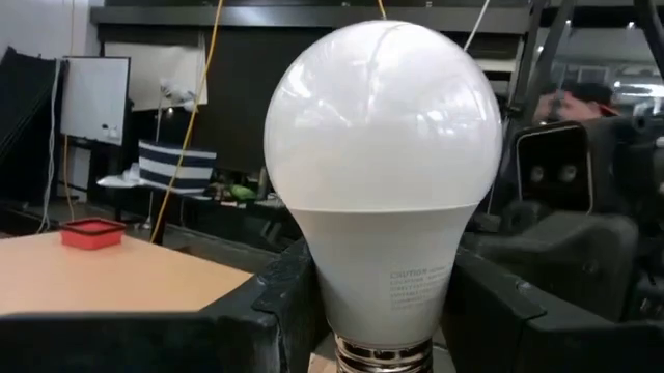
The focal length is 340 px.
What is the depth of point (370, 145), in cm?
6.0
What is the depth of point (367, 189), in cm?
6.1
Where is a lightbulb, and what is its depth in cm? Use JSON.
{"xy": [384, 138], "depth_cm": 5.9}
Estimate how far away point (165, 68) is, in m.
3.619
